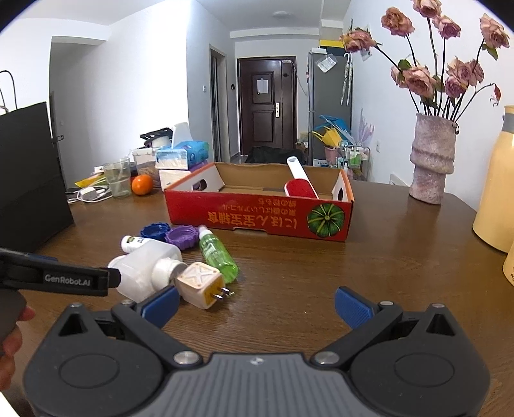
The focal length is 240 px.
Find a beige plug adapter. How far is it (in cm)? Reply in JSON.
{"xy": [200, 284], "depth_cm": 24.6}
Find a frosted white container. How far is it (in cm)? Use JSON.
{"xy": [144, 272], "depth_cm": 25.3}
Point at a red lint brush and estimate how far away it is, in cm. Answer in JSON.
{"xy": [300, 186], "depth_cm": 45.3}
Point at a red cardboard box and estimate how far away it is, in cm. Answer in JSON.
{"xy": [257, 218], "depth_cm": 38.8}
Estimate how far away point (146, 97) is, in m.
2.491
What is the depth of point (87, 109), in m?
2.637
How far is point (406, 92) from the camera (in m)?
1.065
